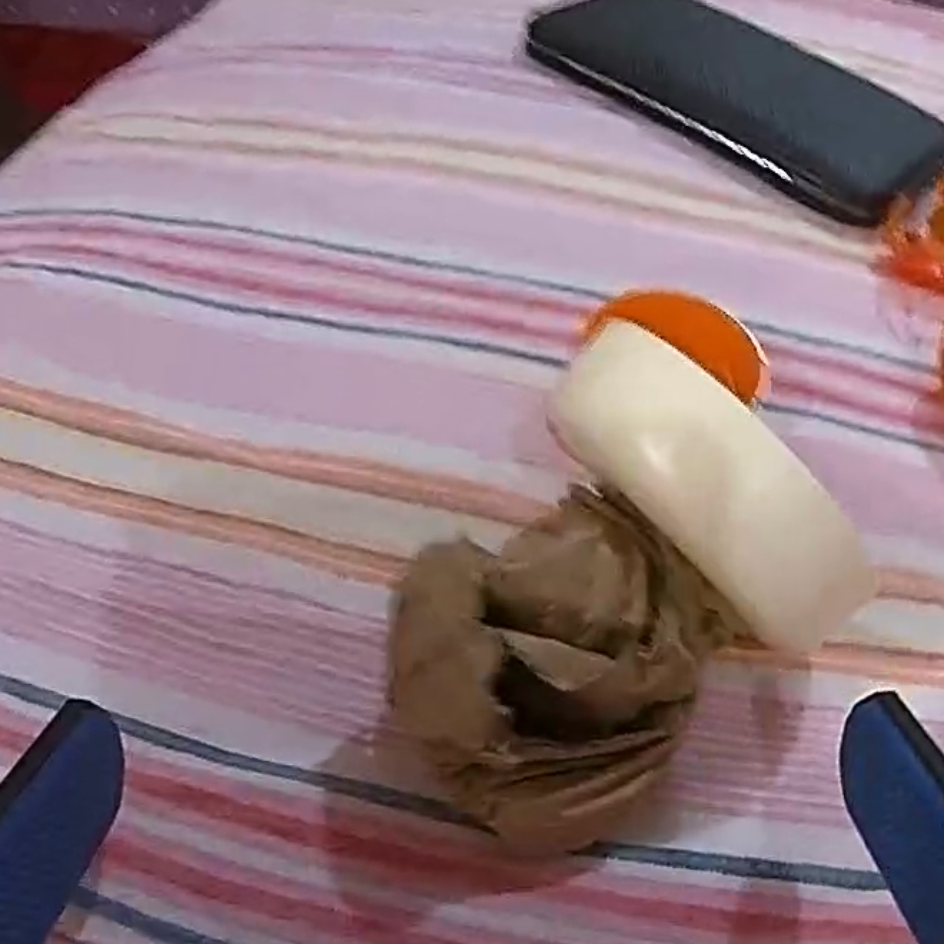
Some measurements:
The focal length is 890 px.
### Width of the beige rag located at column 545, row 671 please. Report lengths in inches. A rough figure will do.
Roughly 2 inches

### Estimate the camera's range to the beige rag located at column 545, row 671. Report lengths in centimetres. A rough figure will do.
Roughly 10 centimetres

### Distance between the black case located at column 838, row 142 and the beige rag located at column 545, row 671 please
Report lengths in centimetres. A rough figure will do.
Roughly 23 centimetres

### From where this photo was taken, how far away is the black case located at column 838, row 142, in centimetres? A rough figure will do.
Roughly 26 centimetres

